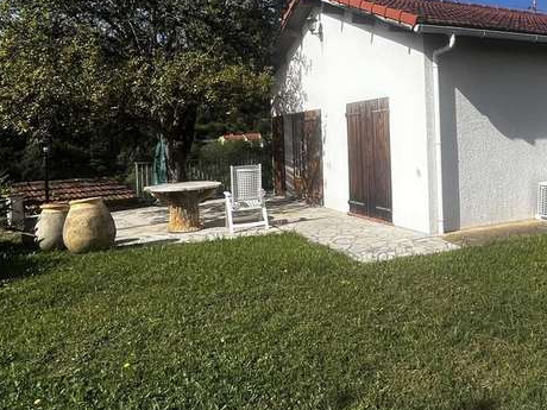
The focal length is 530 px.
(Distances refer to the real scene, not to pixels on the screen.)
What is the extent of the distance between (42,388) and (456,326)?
3.05 m

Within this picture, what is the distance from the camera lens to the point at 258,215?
11.6 m

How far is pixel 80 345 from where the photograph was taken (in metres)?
4.97

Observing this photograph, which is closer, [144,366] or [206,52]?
[144,366]

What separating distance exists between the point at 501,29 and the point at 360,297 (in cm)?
495

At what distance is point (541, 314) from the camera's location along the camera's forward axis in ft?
14.3

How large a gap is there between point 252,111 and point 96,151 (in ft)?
23.9

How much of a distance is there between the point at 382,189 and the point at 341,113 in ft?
7.23

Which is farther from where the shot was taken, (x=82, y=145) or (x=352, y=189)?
(x=82, y=145)

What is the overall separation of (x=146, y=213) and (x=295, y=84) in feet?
15.0

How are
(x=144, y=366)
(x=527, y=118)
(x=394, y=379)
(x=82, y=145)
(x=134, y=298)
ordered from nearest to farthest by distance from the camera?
(x=394, y=379) < (x=144, y=366) < (x=134, y=298) < (x=527, y=118) < (x=82, y=145)

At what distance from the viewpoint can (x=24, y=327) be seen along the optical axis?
561cm

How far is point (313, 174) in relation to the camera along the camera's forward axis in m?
12.6

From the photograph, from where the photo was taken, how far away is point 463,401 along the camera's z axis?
3.22 metres

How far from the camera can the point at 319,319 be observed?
16.1 ft

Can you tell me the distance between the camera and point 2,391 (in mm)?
4285

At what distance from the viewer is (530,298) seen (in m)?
4.77

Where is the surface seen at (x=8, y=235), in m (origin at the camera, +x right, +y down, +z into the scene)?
(-4.69, 0.46, 11.45)

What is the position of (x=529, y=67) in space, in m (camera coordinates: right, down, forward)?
(4.41, -2.37, 8.15)

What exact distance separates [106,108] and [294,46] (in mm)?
4460

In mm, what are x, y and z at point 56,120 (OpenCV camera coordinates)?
(-4210, -1821, 11963)

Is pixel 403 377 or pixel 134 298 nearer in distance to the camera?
pixel 403 377

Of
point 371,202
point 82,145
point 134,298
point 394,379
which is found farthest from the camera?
point 82,145
